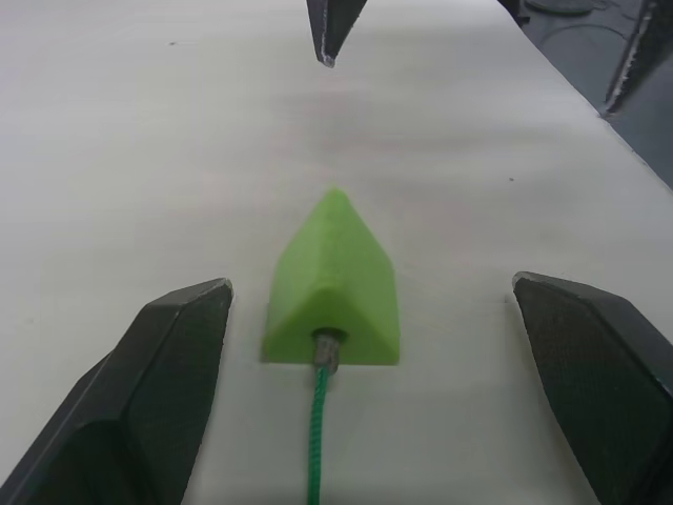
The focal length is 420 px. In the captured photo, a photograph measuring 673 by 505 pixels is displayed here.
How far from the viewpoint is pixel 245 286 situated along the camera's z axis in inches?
4.39

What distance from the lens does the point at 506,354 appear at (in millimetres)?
99

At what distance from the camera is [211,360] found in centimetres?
8.2

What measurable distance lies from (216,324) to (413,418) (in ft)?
0.153

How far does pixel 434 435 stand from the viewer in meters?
0.087

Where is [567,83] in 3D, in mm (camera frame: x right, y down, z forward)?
(111, -81, 195)

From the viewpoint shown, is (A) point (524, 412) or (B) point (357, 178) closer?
(A) point (524, 412)

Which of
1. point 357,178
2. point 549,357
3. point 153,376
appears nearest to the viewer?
point 153,376

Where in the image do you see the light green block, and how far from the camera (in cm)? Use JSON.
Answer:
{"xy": [334, 280], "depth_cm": 7.6}

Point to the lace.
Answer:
(313, 442)

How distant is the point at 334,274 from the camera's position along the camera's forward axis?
0.077 meters

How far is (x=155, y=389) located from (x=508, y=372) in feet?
0.248

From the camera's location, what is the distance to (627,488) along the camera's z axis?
6.2cm

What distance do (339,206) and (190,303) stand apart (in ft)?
0.123

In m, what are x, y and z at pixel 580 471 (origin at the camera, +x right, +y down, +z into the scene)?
(0.048, 0.043, 0.080)

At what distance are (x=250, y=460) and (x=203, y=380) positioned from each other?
0.066 feet

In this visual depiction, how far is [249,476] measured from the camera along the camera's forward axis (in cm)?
8.0

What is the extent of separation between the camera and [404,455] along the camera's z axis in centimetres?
8.4

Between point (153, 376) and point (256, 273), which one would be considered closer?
point (153, 376)
